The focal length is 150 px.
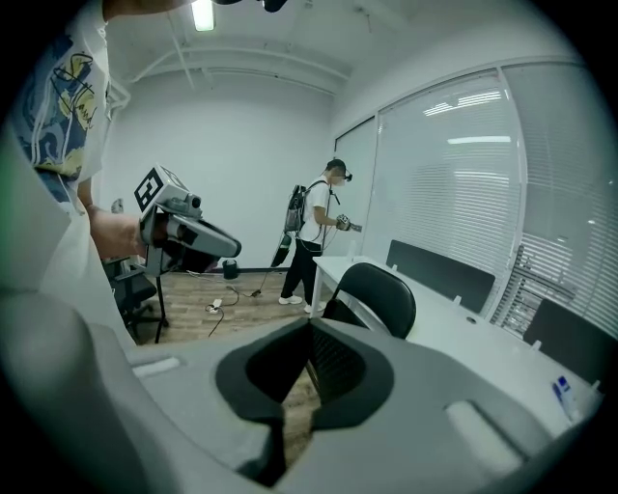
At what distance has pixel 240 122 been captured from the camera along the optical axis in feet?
5.415

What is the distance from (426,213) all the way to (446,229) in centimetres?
19.2

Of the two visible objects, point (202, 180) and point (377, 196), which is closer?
point (377, 196)

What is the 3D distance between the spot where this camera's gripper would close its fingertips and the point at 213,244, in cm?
14.9

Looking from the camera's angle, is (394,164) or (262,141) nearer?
(394,164)

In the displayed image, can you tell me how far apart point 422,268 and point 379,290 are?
0.580m

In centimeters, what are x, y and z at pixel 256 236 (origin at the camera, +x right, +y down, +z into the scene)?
(-84.6, -13.6, 218.0)

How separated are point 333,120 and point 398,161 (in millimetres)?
1728

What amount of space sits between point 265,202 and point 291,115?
148.7cm

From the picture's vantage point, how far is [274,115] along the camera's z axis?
1.773m

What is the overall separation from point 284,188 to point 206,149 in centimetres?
132.4

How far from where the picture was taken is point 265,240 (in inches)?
88.06

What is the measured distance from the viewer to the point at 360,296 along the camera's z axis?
0.667 m

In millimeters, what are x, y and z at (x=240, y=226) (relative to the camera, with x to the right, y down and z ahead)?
(-1055, -292, 2064)

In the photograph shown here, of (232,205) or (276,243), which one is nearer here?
(232,205)

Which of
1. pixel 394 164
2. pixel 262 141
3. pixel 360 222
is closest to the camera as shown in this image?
pixel 394 164

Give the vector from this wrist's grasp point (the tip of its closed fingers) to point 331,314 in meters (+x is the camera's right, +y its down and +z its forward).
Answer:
(0.126, 0.342, 0.682)

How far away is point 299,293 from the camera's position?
6.534 ft

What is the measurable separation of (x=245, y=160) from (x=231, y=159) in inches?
8.37

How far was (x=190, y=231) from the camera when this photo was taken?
15.6 cm

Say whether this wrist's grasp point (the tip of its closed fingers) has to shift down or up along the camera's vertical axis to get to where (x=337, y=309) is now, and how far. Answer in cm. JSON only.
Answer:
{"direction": "down", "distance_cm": 29.6}

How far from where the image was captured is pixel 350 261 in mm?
1204

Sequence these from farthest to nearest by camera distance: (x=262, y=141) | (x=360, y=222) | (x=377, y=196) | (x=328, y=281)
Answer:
1. (x=328, y=281)
2. (x=262, y=141)
3. (x=360, y=222)
4. (x=377, y=196)

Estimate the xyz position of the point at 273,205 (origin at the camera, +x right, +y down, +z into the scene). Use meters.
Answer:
(-0.563, -0.617, 2.130)

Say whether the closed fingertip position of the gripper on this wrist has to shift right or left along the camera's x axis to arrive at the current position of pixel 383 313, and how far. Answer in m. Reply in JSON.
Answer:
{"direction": "right", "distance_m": 0.304}

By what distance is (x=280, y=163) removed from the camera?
2001mm

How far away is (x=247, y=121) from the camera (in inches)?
66.08
